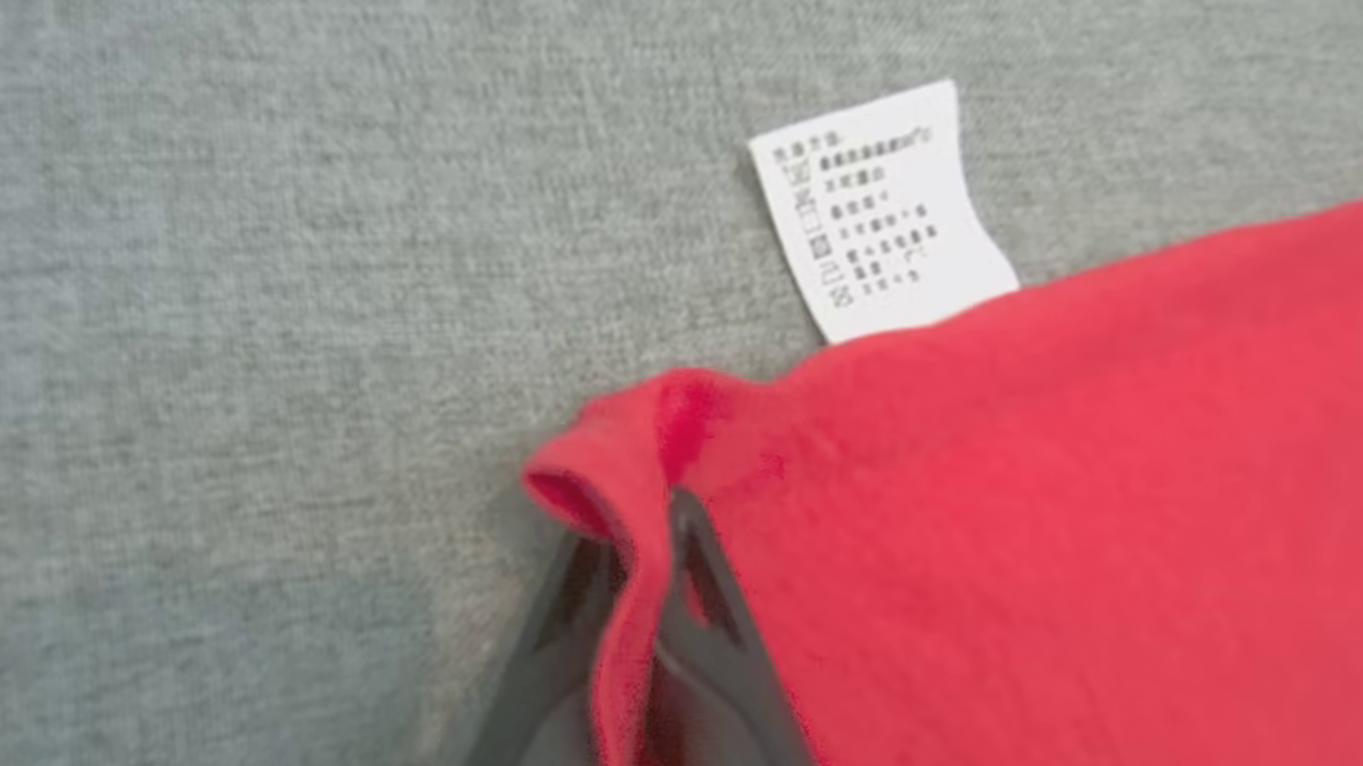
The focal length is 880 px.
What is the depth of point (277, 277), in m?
0.091
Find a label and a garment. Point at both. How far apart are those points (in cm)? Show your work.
Label: pixel (896, 259), depth: about 10.9 cm
Garment: pixel (1248, 543), depth: about 11.0 cm
Gap across the image: about 5.8 cm
Depth gap = 11.0 - 10.9 = 0.1 cm
Distance = sqrt(gap across the image^2 + depth gap^2) = sqrt(5.8^2 + 0.1^2) = 5.8 cm
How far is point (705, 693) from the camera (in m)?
0.076
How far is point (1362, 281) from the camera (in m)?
0.125
